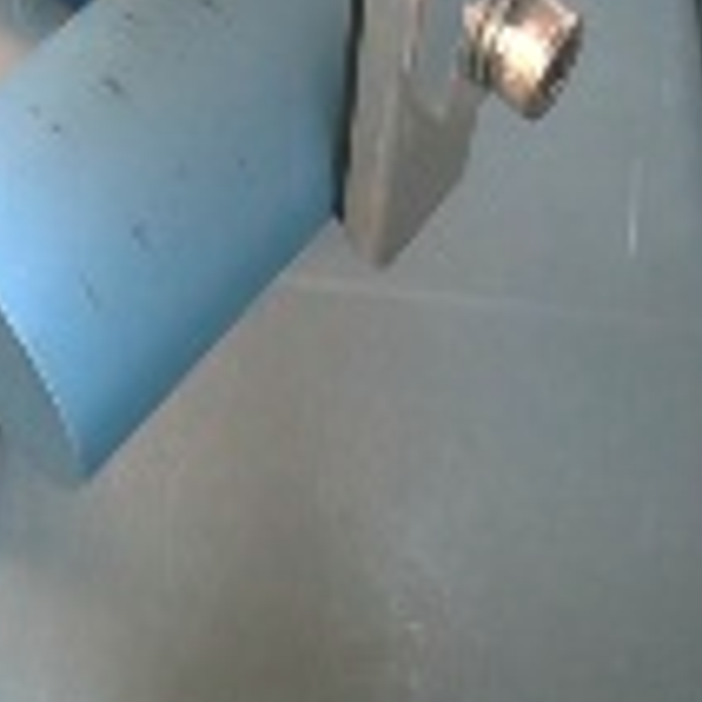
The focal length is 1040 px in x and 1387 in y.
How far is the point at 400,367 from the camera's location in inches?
11.84

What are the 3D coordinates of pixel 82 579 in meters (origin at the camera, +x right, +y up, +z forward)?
(-0.071, -0.045, 0.268)

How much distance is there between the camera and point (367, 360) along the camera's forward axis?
11.82 inches

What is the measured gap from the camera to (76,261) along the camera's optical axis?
0.358 ft

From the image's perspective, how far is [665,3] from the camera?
0.36 meters

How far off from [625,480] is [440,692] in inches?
2.74

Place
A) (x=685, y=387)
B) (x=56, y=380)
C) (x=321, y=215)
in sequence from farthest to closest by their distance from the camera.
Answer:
(x=685, y=387), (x=321, y=215), (x=56, y=380)

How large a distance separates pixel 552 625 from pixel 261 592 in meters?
0.07

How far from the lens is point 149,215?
0.373ft

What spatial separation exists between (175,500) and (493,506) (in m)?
0.09

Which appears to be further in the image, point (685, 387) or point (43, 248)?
point (685, 387)

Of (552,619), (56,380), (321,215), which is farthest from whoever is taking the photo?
(552,619)

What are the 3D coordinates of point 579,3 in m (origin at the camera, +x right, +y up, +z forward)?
(0.078, 0.090, 0.361)

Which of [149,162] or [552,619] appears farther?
[552,619]

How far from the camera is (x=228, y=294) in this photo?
0.406 feet

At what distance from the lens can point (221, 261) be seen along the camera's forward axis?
0.12m

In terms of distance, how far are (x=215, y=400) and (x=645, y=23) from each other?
180 mm

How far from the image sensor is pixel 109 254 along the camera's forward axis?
0.364 ft

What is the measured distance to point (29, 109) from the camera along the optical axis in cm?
11.4

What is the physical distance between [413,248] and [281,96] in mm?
194

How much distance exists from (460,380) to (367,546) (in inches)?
1.86

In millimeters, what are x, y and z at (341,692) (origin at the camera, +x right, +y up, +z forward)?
(-3, -64, 264)

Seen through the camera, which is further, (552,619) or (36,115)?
(552,619)
